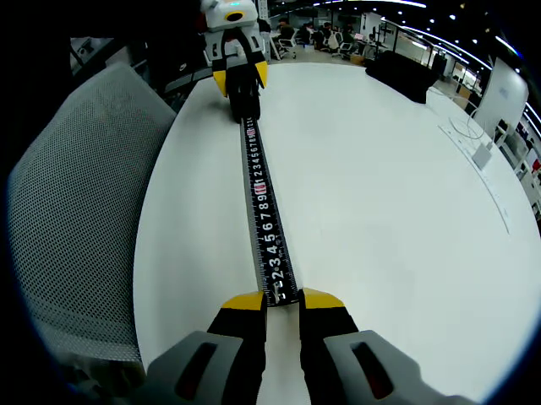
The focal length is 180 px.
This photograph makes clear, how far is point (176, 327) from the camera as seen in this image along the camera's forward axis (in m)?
0.109

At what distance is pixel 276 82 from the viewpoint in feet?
1.165

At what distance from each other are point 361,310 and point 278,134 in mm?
222

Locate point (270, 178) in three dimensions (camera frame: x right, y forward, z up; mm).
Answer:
(-6, 172, 28)

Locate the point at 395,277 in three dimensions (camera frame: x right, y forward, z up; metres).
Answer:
(0.102, 0.122, -0.061)

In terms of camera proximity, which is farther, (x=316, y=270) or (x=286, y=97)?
(x=286, y=97)

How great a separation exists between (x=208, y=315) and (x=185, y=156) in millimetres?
203

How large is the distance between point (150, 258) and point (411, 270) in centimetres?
25.2

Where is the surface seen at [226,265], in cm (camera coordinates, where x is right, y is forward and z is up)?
(-4.2, 13.9, -4.8)

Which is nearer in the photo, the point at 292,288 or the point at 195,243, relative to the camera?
the point at 292,288

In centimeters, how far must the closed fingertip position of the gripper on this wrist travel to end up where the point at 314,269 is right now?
3.0

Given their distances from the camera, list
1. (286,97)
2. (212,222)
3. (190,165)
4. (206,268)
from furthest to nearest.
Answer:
1. (286,97)
2. (190,165)
3. (212,222)
4. (206,268)

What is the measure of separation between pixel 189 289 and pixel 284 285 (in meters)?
0.081

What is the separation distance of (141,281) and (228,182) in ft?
0.467

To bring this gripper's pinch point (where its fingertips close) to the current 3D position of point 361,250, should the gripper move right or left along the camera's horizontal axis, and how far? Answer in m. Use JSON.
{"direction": "right", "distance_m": 0.068}

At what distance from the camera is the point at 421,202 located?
0.524ft

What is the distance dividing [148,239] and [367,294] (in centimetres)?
21.6

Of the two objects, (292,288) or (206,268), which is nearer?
(292,288)

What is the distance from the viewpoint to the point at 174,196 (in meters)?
0.183

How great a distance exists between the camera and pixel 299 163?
7.70 inches

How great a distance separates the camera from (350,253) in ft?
0.454

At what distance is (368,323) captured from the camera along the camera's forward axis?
0.105 metres

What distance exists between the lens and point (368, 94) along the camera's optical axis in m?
0.314

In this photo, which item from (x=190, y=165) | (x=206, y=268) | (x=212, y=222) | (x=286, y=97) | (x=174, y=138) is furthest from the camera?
(x=286, y=97)

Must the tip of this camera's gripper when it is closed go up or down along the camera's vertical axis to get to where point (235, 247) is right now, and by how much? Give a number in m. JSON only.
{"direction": "up", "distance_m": 0.027}

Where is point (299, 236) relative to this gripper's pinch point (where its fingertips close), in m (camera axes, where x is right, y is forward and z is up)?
(0.015, 0.024, 0.037)

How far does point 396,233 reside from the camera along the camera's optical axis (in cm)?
14.4
